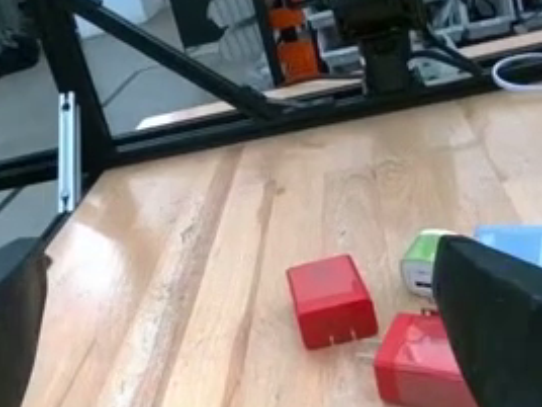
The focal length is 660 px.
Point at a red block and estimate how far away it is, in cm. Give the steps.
Location: (326, 288)
Edge pixels: (296, 309), (367, 293)
Size in the image = √((367 - 296)² + (309 - 293)²) = 73 px
True size ≈ 4.2 cm
Distance = focal length × true size / size in the image = 660 × 4.2 / 73 = 38.0 cm
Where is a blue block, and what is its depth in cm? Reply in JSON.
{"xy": [528, 241], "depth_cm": 37.8}
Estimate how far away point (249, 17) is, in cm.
280.5
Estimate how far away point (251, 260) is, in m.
0.509
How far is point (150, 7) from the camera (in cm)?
528.0
